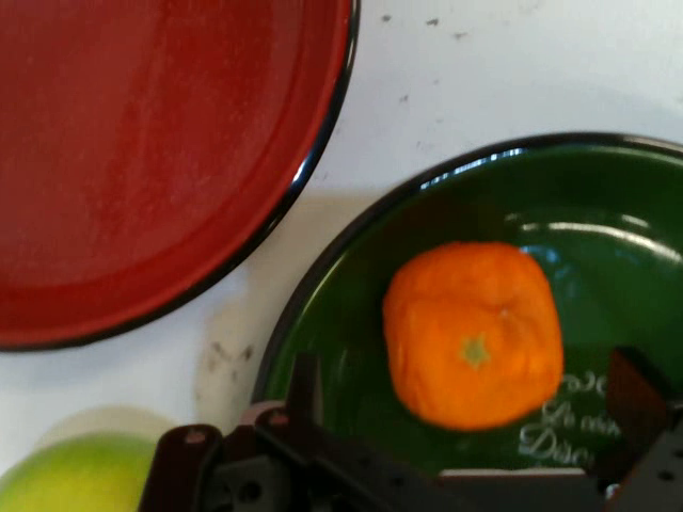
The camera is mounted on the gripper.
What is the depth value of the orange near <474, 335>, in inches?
Roughly 7.7 in from the viewpoint.

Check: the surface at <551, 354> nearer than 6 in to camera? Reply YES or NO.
NO.

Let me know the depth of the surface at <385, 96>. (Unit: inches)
Estimated at 10.0 in.

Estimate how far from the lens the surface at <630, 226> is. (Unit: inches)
9.3 in or so.

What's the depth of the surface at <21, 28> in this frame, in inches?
About 10.3 in from the camera.

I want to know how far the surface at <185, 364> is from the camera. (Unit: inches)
The surface at <185, 364> sits about 10.1 in away.

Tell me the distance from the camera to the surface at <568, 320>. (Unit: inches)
9.4 in or so.

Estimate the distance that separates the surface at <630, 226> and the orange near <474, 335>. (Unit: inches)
Approximately 3.3 in.

